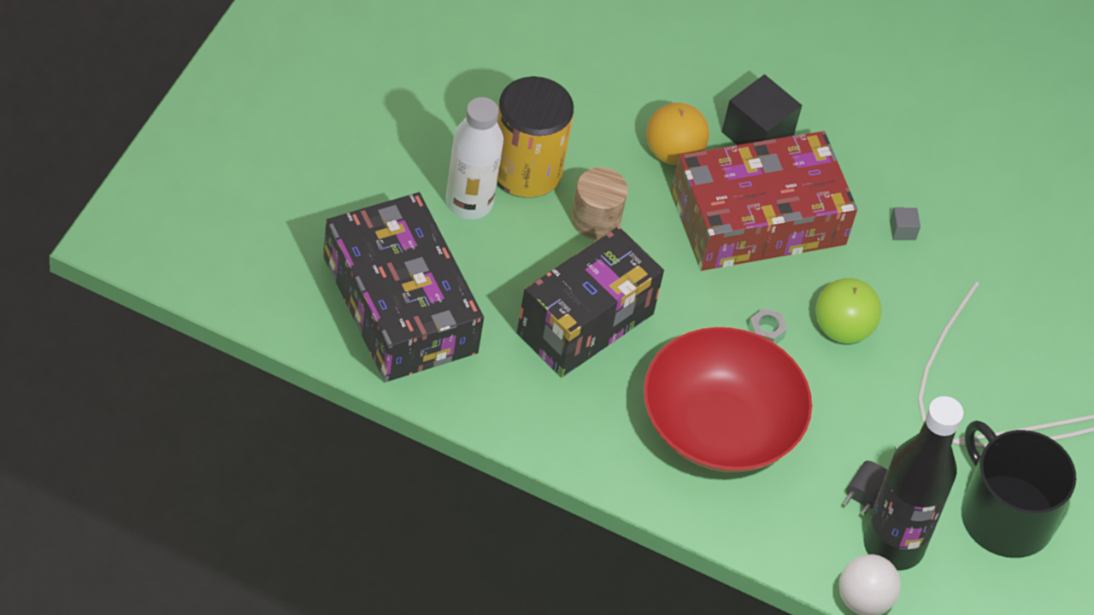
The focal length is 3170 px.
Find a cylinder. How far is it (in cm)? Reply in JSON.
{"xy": [598, 202], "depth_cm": 310.6}
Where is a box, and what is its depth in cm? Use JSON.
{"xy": [402, 286], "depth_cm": 301.2}
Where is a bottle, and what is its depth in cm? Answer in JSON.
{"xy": [475, 161], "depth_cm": 306.7}
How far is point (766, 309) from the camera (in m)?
3.100
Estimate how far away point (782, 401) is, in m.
3.041
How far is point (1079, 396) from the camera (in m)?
3.102
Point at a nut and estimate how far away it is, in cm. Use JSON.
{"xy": [770, 320], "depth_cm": 310.4}
